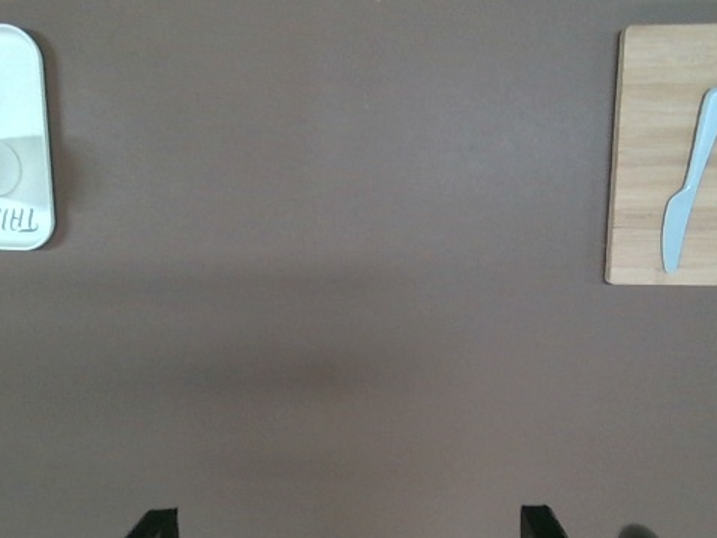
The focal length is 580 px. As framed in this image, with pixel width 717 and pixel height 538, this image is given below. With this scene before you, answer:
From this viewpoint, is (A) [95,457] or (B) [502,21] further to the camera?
(A) [95,457]

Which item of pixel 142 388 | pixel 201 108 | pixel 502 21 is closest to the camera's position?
pixel 502 21

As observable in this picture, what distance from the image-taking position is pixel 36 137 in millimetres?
610

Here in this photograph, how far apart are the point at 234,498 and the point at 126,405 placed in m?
0.157

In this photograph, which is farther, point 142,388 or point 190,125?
point 142,388

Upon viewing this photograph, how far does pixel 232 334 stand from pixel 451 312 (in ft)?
0.759

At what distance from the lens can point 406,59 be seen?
1.862 ft

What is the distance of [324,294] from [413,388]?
0.450 feet

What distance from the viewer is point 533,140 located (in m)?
0.563

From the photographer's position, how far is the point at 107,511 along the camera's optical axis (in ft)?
2.161

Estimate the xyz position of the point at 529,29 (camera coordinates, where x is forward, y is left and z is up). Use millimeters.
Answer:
(552, -162, 226)

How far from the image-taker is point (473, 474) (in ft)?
1.998

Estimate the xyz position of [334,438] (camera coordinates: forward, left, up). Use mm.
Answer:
(620, 26, -184)

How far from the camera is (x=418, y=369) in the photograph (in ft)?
1.974

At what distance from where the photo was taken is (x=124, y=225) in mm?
616

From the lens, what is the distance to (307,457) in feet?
2.053

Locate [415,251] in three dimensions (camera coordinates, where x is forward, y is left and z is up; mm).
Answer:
(588, -58, 18)

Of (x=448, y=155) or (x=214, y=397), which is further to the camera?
(x=214, y=397)

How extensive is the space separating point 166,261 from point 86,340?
0.130 metres

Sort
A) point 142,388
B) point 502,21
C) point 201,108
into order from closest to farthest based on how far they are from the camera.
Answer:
point 502,21
point 201,108
point 142,388

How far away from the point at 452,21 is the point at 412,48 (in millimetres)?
45

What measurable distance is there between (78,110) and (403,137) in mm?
329

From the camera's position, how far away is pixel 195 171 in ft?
1.975
